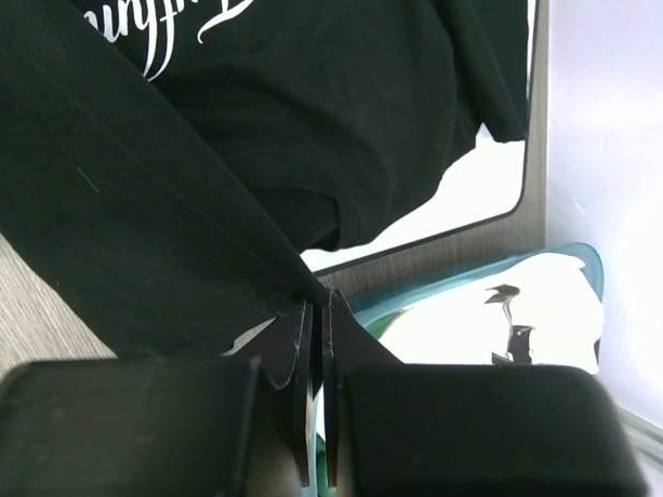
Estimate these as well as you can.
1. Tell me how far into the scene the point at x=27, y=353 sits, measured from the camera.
It's 25.5 cm away.
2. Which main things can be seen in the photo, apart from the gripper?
Black fabric with white lettering, white board, teal-rimmed container, white fabric with dark marks, wood-grain surface
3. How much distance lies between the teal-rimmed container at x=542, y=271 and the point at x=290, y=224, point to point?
It comes to 24.2 cm.
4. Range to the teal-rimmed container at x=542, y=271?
The camera is 38.5 cm from the teal-rimmed container at x=542, y=271.
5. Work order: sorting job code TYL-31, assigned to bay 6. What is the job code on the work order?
TYL-31
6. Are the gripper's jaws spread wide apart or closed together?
Closed together
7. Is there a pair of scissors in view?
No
